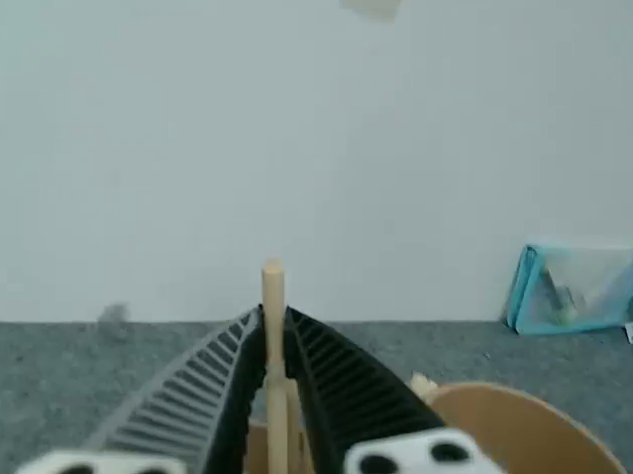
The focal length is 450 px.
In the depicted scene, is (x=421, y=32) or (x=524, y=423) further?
(x=421, y=32)

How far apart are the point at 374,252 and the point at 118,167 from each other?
0.272 metres

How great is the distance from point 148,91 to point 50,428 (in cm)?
26.9

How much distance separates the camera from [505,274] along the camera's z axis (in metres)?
0.576

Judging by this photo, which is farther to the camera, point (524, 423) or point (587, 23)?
point (587, 23)

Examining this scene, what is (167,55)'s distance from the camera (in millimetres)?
364

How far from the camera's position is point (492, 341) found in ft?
1.801

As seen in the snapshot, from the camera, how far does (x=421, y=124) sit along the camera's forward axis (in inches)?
17.99

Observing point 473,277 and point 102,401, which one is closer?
point 102,401

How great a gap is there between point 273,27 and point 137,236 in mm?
221

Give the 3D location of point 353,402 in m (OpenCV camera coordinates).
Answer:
(0.007, 0.032, 0.088)

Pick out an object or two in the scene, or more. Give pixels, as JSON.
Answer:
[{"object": "blue transparent box", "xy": [571, 285]}]

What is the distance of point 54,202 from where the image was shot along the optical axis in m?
0.388

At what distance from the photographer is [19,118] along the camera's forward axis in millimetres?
353

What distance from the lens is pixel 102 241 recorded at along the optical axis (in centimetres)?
41.6

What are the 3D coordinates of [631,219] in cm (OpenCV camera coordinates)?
(40.9, -2.3, 59.7)

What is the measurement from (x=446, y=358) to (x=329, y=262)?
0.540ft

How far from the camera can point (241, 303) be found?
48.8 centimetres
